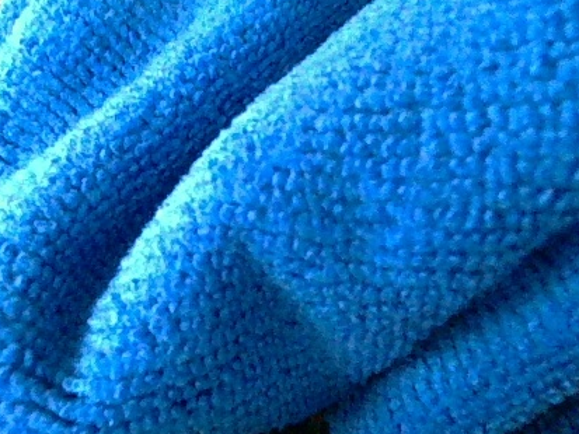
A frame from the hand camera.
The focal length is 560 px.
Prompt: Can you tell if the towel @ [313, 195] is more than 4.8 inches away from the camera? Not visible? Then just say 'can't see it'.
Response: No

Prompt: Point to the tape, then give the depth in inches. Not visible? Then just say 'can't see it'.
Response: can't see it

